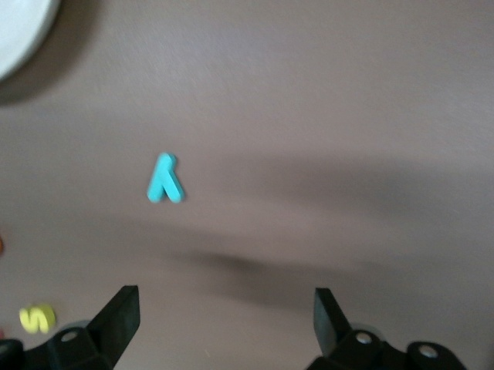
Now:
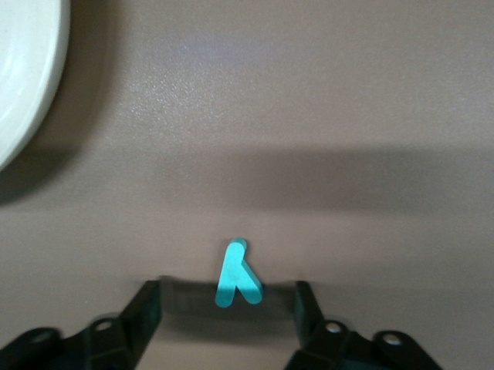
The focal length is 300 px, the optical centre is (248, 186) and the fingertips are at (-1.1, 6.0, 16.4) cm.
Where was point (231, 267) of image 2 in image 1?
[161, 172]
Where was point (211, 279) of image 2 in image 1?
[147, 181]
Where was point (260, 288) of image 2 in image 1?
[181, 194]
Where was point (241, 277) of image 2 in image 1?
[167, 181]
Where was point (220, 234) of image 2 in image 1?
[157, 149]
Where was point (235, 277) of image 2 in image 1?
[163, 180]
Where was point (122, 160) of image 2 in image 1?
[95, 84]
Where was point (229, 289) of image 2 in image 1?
[157, 187]
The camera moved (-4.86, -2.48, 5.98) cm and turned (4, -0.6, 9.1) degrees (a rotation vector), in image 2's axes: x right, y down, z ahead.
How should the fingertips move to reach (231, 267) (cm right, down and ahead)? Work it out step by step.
Match in image 1: (161, 172)
Lens distortion: small
Without the rotation = (161, 172) rotated by (-4, 0.6, -9.1) degrees = (165, 207)
Parallax in x = 165 - 231 = -66 px
Pixels from centre = 165 - 248 = -83 px
Depth = (focal length * move right - pixels from centre * move ahead) / parallax = (300 * (-4.86) - (-83) * 5.98) / (-66) = (-1458 - (-496.34)) / (-66) = -961.66 / (-66) = 14.6 cm
Right of the camera = (x - centre x) * depth / focal length = (231 - 248) * 14.6 / 300 = -0.8 cm
Down from the camera = (y - centre y) * depth / focal length = (267 - 186) * 14.6 / 300 = 3.9 cm
From the fingertips = (right, down, depth) - fingertips = (-0.8, 3.9, 14.6) - (-1.1, 6.0, 16.4) = (0.3, -2.1, -1.8) cm
Between the fingers? no
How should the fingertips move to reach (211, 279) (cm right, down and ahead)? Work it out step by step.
Match in image 1: (147, 181)
Lens distortion: small
Without the rotation = (147, 181) rotated by (-4, 0.6, -9.1) degrees = (152, 218)
Parallax in y = 218 - 279 = -61 px
Pixels from centre = 218 - 186 = 32 px
Depth = (focal length * move down - pixels from centre * move ahead) / parallax = (300 * (-2.48) - 32 * 5.98) / (-61) = (-744 - 191.36) / (-61) = -935.36 / (-61) = 15.3 cm
Right of the camera = (x - centre x) * depth / focal length = (211 - 248) * 15.3 / 300 = -1.9 cm
Down from the camera = (y - centre y) * depth / focal length = (279 - 186) * 15.3 / 300 = 4.7 cm
From the fingertips = (right, down, depth) - fingertips = (-1.9, 4.7, 15.3) - (-1.1, 6.0, 16.4) = (-0.8, -1.3, -1.1) cm
Between the fingers? maybe
